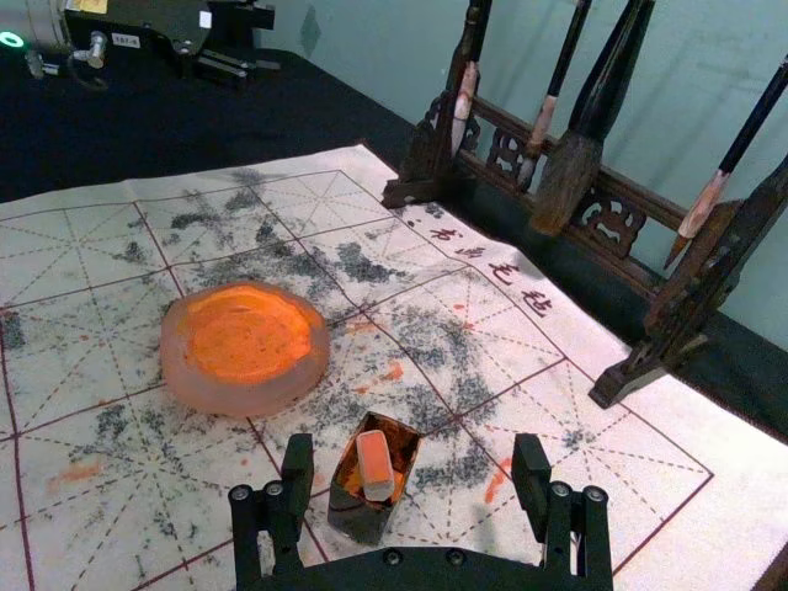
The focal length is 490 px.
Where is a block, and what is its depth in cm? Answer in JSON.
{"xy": [374, 464], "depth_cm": 16.3}
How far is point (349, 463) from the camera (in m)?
0.19
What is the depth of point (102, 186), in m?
0.41
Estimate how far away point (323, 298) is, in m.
0.34
